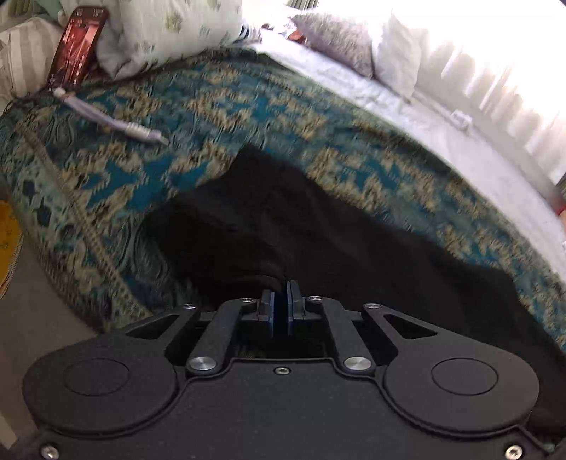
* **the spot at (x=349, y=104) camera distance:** 58 centimeters.
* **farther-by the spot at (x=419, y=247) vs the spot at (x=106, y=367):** 22 centimeters.
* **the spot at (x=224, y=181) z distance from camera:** 25 centimeters.
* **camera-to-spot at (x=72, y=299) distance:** 15 centimeters.
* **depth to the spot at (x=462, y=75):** 115 centimeters.
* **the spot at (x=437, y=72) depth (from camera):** 123 centimeters.
